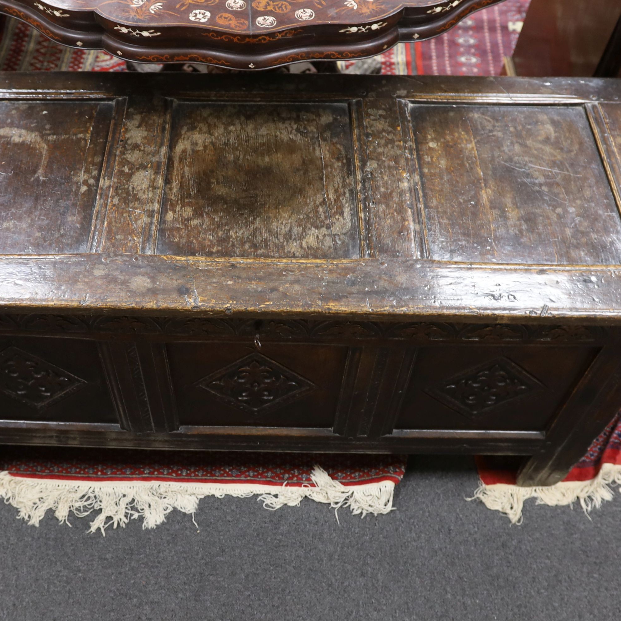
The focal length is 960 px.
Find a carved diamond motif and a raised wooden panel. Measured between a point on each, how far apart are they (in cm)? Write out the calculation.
Carved diamond motif: at (256, 383), depth ≈ 149.4 cm
Raised wooden panel: at (6, 178), depth ≈ 144.5 cm
Gap across the image ≈ 49.2 cm
Depth gap = 149.4 - 144.5 = 4.9 cm
Distance = sqrt(gap across the image^2 + depth gap^2) = sqrt(49.2^2 + 4.9^2) = 49.4 cm
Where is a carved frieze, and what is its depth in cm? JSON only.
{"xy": [264, 327], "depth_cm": 137.2}
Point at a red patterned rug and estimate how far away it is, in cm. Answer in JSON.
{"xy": [167, 481], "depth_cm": 171.0}
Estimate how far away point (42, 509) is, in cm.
168.4
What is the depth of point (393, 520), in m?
1.674
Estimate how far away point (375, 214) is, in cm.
139.8
